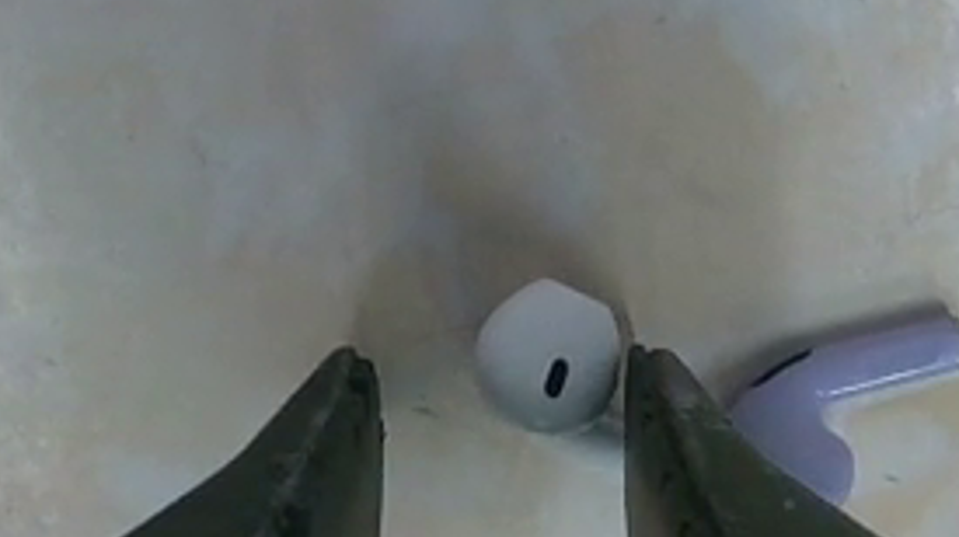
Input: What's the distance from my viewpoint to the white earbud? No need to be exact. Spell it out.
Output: Fourteen centimetres.
